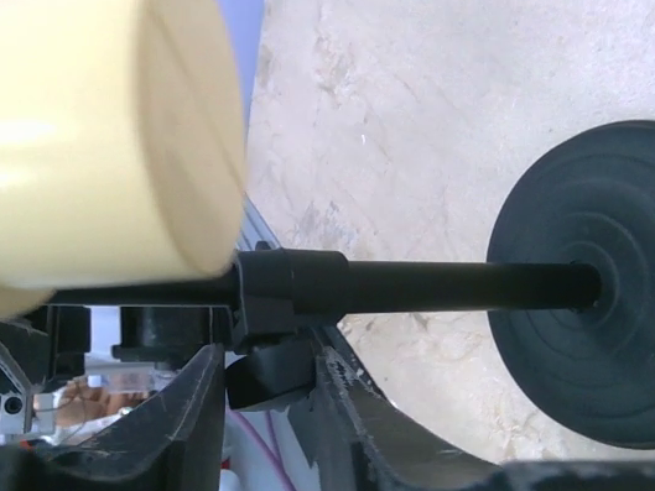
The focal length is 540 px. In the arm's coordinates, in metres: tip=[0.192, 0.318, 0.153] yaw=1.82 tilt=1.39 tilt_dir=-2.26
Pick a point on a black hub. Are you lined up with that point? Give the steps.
Black hub: at (653, 203)
Spot straight below the gripper: (603, 377)
Gap right in the picture: about 0.024 m
Gap up in the picture: about 0.056 m
Picture right, in the arm's axes = (cos(yaw), sin(yaw)) = (cos(1.82), sin(1.82)) = (-0.247, 0.969)
Picture up, in the arm's axes = (-sin(yaw), cos(yaw)) = (-0.969, -0.247)
Move = gap right * picture right + gap up * picture up = 0.024 * (-0.247, 0.969) + 0.056 * (-0.969, -0.247) = (-0.060, 0.009) m
Goal = tip + move = (0.192, 0.318) + (-0.060, 0.009) = (0.132, 0.327) m
Distance to move = sqrt((-0.060)^2 + 0.009^2) = 0.061 m
Lined up (within 0.02 m)? 0.061 >= 0.02, so no
